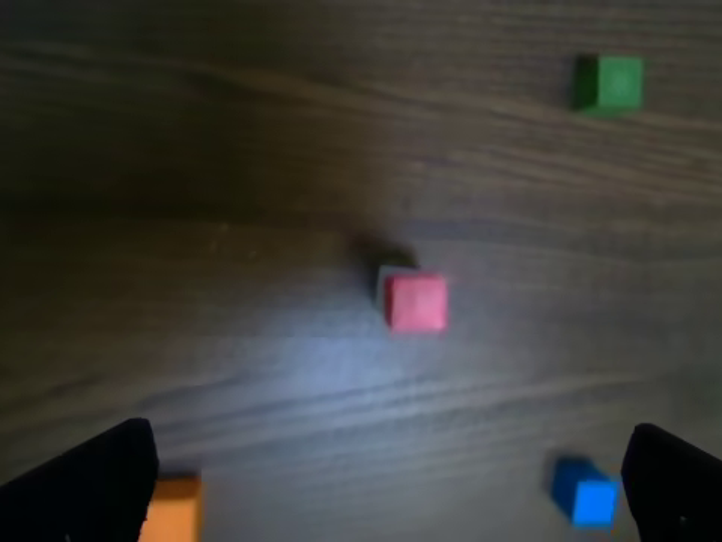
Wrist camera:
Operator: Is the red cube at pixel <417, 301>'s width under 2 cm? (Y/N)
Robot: N
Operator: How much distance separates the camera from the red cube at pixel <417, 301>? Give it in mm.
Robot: approximately 242 mm
